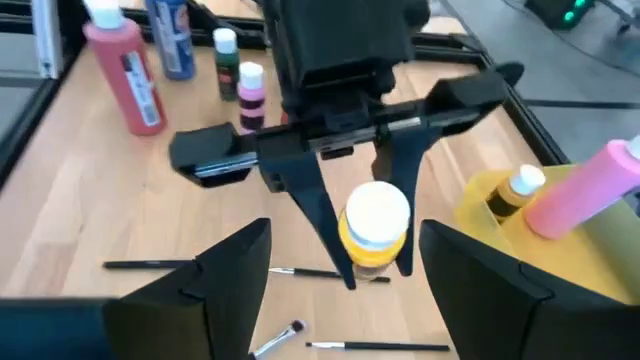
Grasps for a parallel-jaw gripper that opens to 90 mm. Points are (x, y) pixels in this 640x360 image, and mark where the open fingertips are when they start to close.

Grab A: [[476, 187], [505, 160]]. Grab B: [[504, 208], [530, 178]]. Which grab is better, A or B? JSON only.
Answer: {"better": "B", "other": "misses"}

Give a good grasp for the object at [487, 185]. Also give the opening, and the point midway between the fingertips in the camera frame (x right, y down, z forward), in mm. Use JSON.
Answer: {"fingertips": [[498, 165], [532, 219]], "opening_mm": 74, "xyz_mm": [220, 15, 362]}

